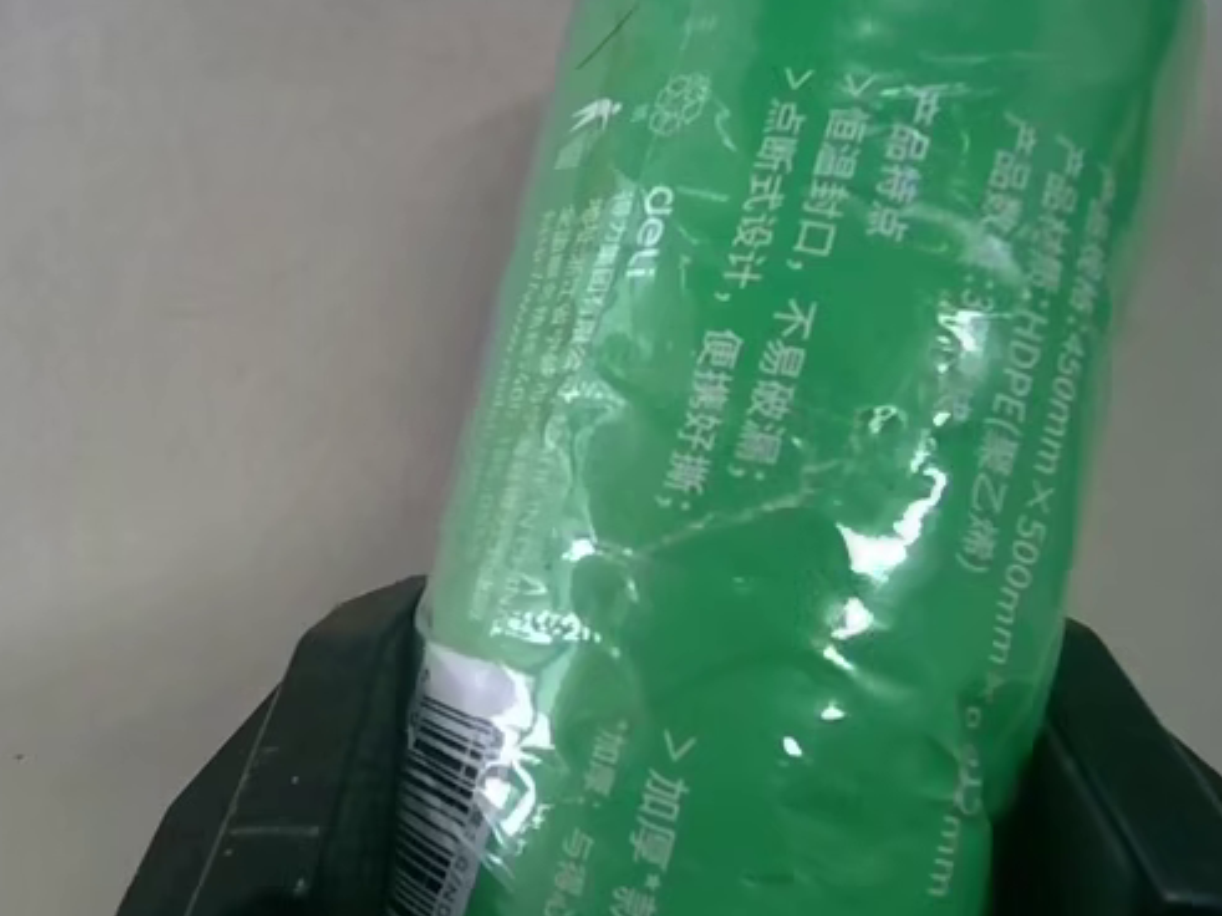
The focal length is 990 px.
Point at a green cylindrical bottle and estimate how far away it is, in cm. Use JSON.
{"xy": [745, 618], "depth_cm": 6.4}
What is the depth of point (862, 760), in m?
0.062
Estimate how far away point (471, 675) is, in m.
0.069
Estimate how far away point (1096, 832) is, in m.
0.061
